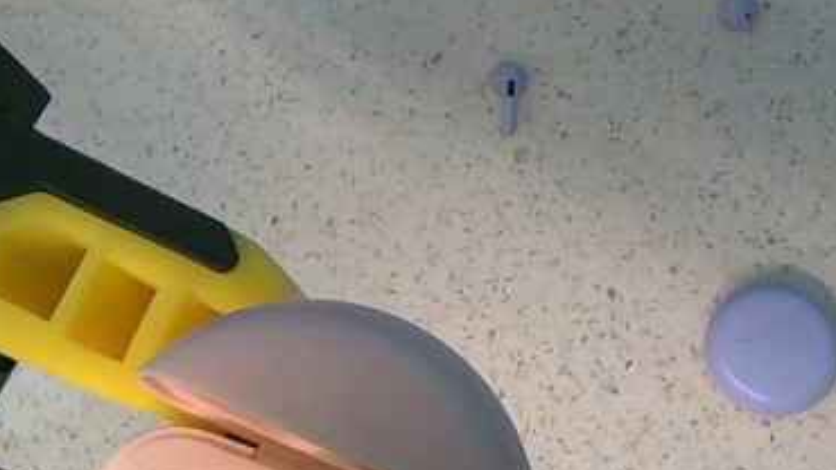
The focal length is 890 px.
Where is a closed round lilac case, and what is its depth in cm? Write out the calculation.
Pixel: (773, 344)
Edges: (773, 283), (773, 414)
Apparent span = 414 - 283 = 131 px
Real span ≈ 4.8 cm
Distance = focal length × real span / apparent span = 890 × 4.8 / 131 = 32.6 cm
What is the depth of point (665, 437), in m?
0.341
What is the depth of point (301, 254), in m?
0.396
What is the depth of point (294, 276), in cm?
39.4
